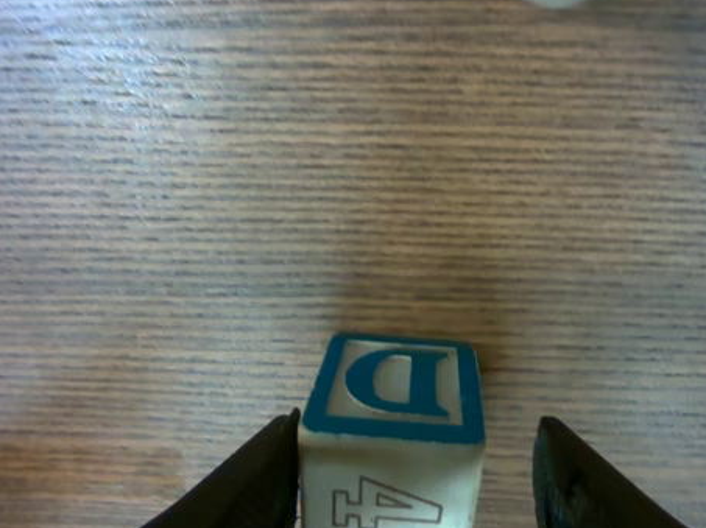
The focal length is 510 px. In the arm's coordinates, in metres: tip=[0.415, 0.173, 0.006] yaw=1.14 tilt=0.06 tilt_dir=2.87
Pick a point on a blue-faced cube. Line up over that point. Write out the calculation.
Blue-faced cube: at (393, 422)
Where the gripper would land: (416, 440)
Gap right in the image ≈ -0.003 m
Gap up in the image ≈ 0.012 m
Image right, in the arm's axes = (cos(yaw), sin(yaw)) = (cos(1.14), sin(1.14)) = (0.418, 0.909)
Image up, in the arm's axes = (-sin(yaw), cos(yaw)) = (-0.909, 0.418)
Move = gap right × image right + gap up × image up = -0.003 × (0.418, 0.909) + 0.012 × (-0.909, 0.418) = (-0.012, 0.002) m
New position = tip + move = (0.415, 0.173) + (-0.012, 0.002) = (0.403, 0.175) m
Distance to move = √((-0.012)² + 0.002²) = 0.012 m
Lined up to begin with (within 0.02 m)? 0.012 < 0.02, so yes
